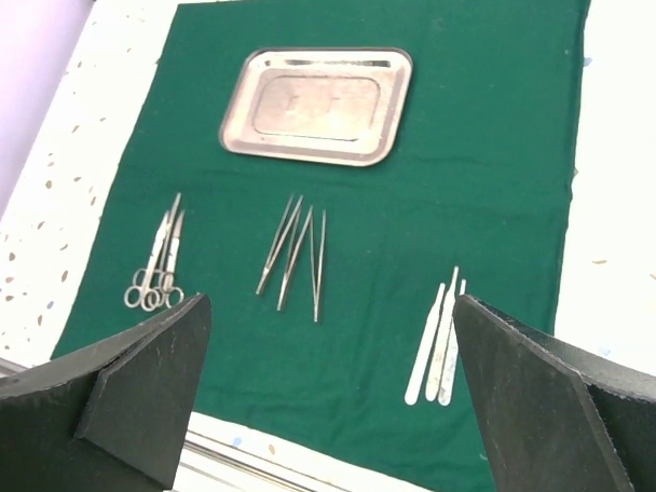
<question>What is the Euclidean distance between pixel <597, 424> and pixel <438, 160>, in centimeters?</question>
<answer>43.7cm.</answer>
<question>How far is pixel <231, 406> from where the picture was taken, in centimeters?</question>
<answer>47.1cm.</answer>
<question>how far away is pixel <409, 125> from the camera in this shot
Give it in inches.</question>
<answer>19.9in.</answer>
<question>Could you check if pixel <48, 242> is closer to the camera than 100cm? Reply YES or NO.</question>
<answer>YES.</answer>
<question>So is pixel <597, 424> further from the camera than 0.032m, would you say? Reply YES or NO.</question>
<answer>YES.</answer>
